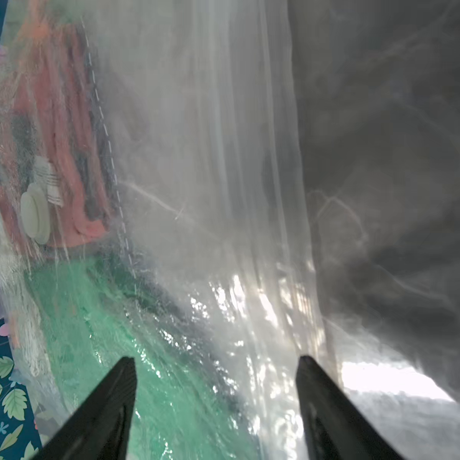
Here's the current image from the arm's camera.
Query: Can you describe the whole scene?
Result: Shiny, wrinkled clear plastic fills much of the view, with a ridged band running down the middle and a grey area on the right. Red and green material shows through the plastic on the left, and a bit of dark blue leaf-patterned surface appears at the left edge. Two black gripper fingers reach in from the bottom.
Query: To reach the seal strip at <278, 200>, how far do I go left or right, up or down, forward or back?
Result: 3.2 cm right, 4.4 cm up and 4.9 cm forward
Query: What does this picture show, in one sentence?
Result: It is a close-up of clear plastic packaging with red and green material visible through it on the left, seen between two dark gripper fingers.
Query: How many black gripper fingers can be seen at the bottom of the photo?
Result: Two fingers
